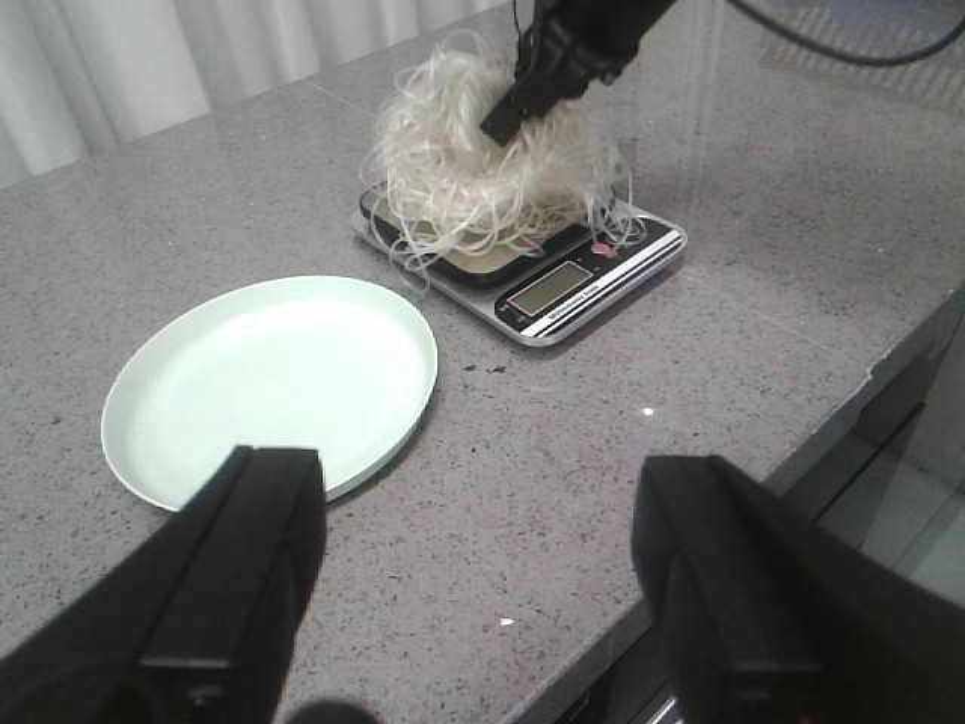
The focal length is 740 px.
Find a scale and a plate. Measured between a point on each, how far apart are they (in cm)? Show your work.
Scale: at (537, 300), depth ≈ 44.1 cm
Plate: at (320, 362), depth ≈ 44.4 cm
Offset in the image plane ≈ 13.5 cm
Depth offset = 44.4 − 44.1 = 0.3 cm
Straight-line distance = √(offset in the image plane² + depth offset²) = √(13.5² + 0.3²) = 13.5 cm
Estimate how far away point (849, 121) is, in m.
0.618
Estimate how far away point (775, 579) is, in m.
0.085
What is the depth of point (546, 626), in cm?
31.2
